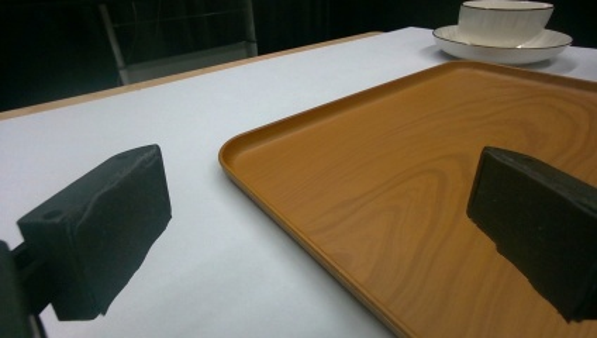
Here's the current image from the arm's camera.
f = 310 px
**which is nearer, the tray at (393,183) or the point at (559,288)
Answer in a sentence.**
The tray at (393,183) and the point at (559,288) differ in depth, and the closer of them is the point at (559,288).

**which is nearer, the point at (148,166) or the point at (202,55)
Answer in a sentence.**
The point at (148,166) and the point at (202,55) differ in depth, and the closer of them is the point at (148,166).

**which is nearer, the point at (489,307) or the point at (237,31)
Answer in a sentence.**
The point at (489,307) and the point at (237,31) differ in depth, and the closer of them is the point at (489,307).

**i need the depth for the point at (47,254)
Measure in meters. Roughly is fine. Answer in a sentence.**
Relative to the camera, the point at (47,254) sits at a depth of 0.05 metres.

